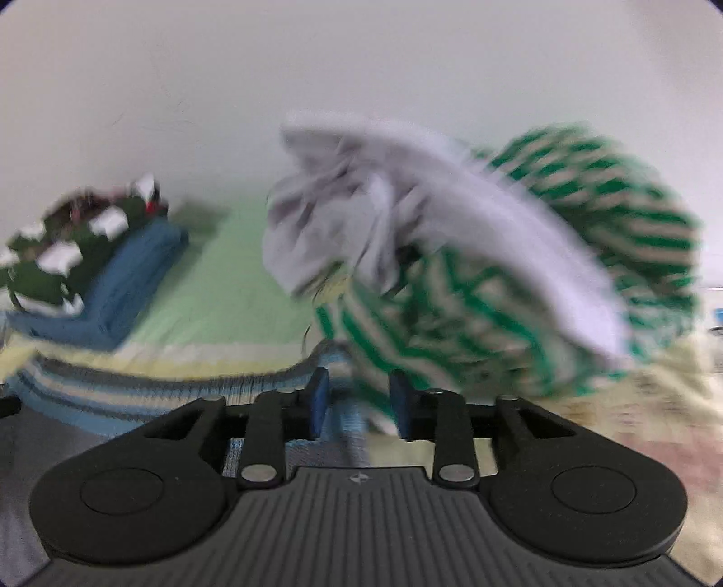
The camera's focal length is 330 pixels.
Distance to point (242,45) exceeds distance to point (413,402) by how much (cm)? A rough figure will do. Reply in plain English.
Answer: Just about 15 centimeters.
Quick check: how far is the grey shirt located at (406,211) from point (179,129) (cm)? A rough figure will do. Reply in plain English.
Answer: About 30 centimeters.
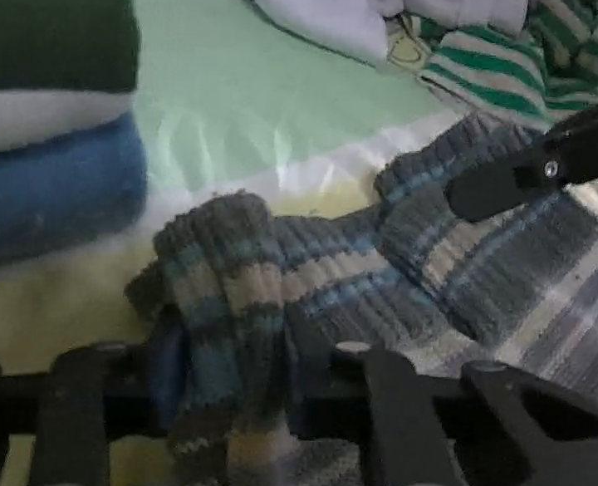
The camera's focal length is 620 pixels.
Quick check: how far is point (567,80) from point (413,241) (cm)? A rough figure will do. Reply in plain English.
Answer: About 19 centimeters.
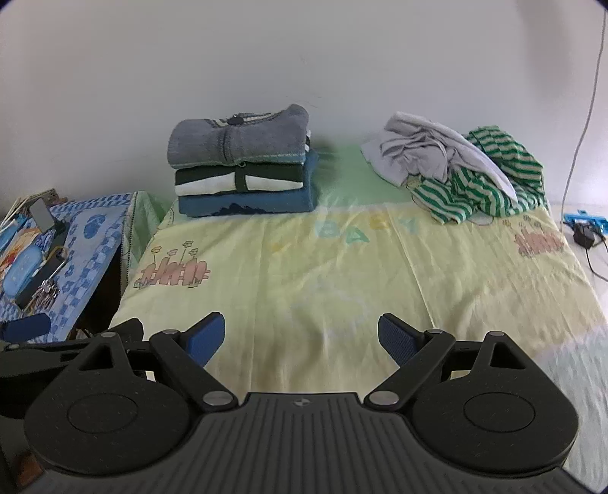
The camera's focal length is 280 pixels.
Quick check: how far is the sheet located at (342,273) from point (467,55) (cm)? A rough figure will do. Reply in plain English.
Answer: About 54 centimeters.
